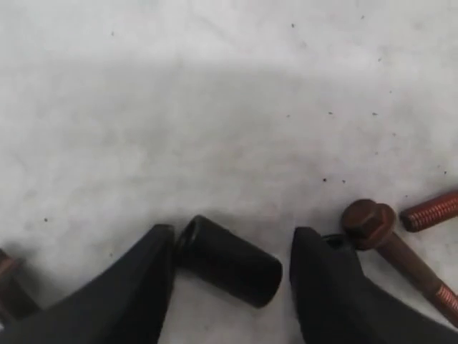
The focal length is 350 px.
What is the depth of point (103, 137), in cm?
11.3
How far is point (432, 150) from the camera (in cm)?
14.5
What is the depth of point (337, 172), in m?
0.134
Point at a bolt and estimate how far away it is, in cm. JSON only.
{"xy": [369, 223], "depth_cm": 12.2}
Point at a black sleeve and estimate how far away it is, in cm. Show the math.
Pixel: (229, 261)
Edges: (179, 236), (278, 287)
Size in pixels = √((278 - 179)² + (287 - 236)²) = 111 px
Actual size ≈ 3.6 cm
Depth = focal length · actual size / size in pixels = 350 · 3.6 / 111 = 11.4 cm
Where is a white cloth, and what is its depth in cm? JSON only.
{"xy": [214, 108], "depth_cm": 12.2}
